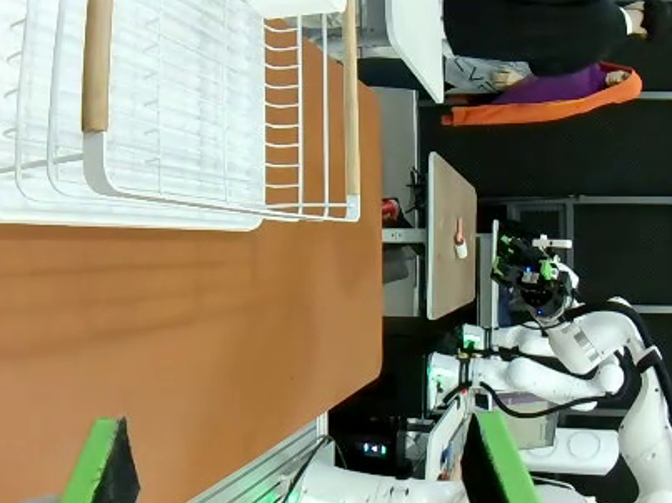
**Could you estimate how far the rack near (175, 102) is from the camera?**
579 mm

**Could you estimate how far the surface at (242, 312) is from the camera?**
706 mm

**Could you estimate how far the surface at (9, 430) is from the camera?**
375 mm

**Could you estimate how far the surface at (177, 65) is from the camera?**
580 mm

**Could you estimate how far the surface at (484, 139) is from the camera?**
4766 mm

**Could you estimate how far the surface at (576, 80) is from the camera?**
3107 mm

